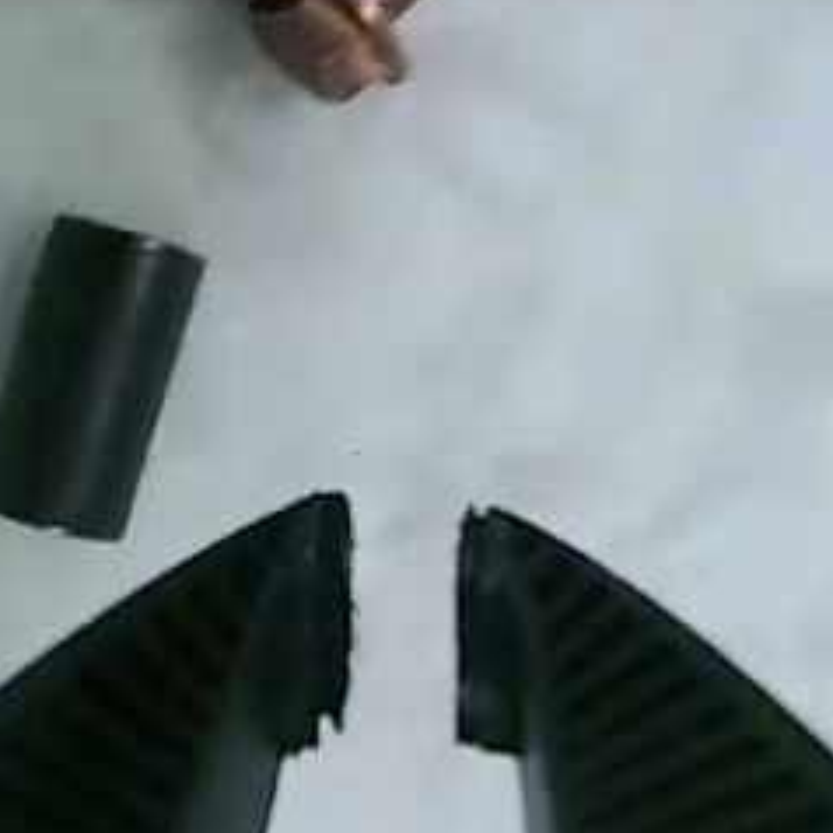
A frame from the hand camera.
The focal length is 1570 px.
The true width of the lone black sleeve at (x=92, y=372) is 0.017 m.
End to end, the lone black sleeve at (x=92, y=372) spans about 0.032 m.
